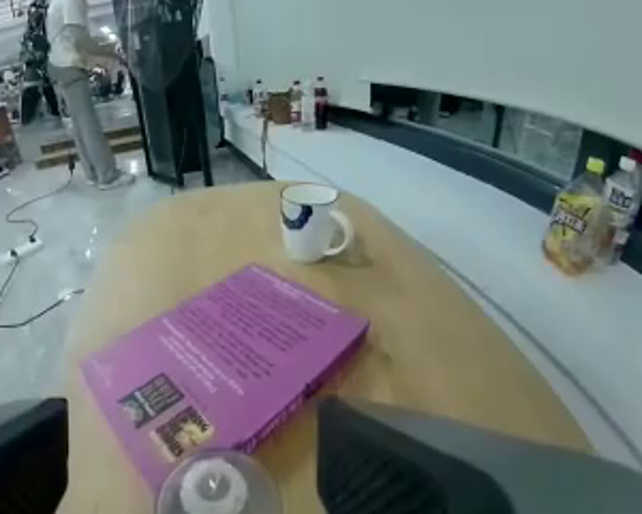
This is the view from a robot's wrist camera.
camera to pixel (294, 455) distance pls
Measure in millimetres. Leave out the unit.
Answer:
236
From where this photo was taken, how far away is pixel (78, 112) (millimetres)? Leave out the unit.
Answer:
1592
Which is further off, pixel (373, 343) or pixel (46, 213)?
Answer:
pixel (46, 213)
What's the difference between how far pixel (20, 270) is and how far pixel (274, 444) is from the camera (millimetres)? Leave out the unit.
Answer:
801
distance from pixel (78, 112) to pixel (373, 343) (millimetres)? Leave out the unit.
Answer:
2275
